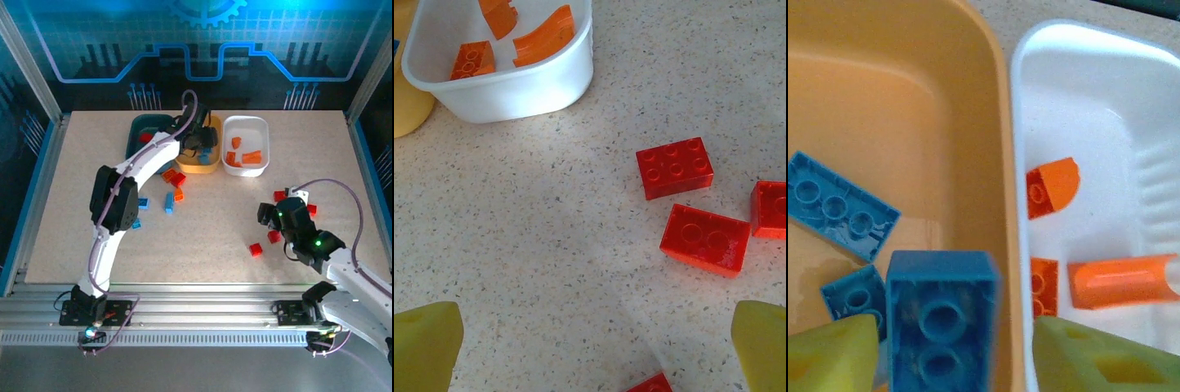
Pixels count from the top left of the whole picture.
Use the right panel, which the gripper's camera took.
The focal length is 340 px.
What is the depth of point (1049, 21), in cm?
20.0
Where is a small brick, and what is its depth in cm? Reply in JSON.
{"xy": [852, 295], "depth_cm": 17.6}
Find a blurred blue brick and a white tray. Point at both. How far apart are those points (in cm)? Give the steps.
Blurred blue brick: at (937, 287), depth ≈ 8.7 cm
White tray: at (1160, 131), depth ≈ 26.4 cm
Offset across the image ≈ 18.7 cm
Depth offset = 26.4 - 8.7 = 17.7 cm
Total distance = sqrt(offset across the image^2 + depth offset^2) = sqrt(18.7^2 + 17.7^2) = 25.7 cm
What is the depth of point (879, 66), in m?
0.22
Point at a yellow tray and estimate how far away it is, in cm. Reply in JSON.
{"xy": [889, 104], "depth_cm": 22.2}
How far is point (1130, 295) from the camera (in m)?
0.23
